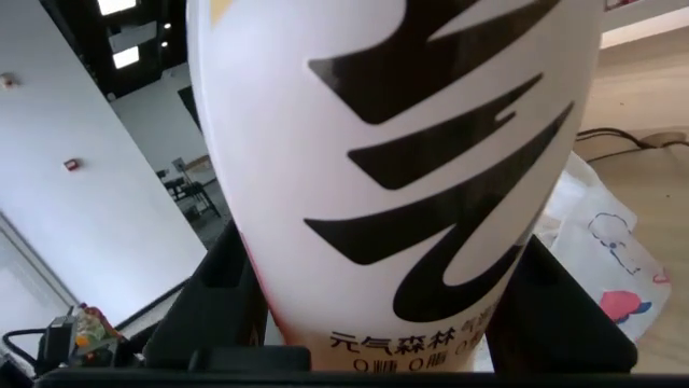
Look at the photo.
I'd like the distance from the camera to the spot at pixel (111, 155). 2.78 m
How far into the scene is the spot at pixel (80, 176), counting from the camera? 2.69 m
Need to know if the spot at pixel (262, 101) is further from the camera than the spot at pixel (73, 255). nope
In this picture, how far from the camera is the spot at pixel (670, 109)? 0.49 m
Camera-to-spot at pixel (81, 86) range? 2.65 m
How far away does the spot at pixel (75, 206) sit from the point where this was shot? 2.71 m
